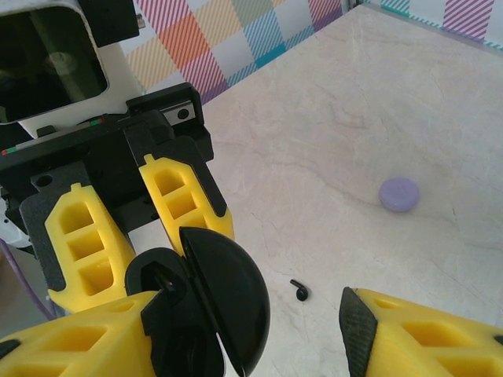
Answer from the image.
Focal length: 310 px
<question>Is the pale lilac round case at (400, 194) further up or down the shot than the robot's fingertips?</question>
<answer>Up</answer>
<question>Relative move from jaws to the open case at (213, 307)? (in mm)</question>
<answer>Left 12mm / down 3mm / forward 2mm</answer>
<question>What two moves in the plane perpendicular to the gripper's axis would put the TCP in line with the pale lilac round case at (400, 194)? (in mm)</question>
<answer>Right 200mm / down 114mm</answer>
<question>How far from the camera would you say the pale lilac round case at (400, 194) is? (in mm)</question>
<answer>~410mm</answer>
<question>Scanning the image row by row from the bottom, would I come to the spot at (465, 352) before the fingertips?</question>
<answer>Yes</answer>
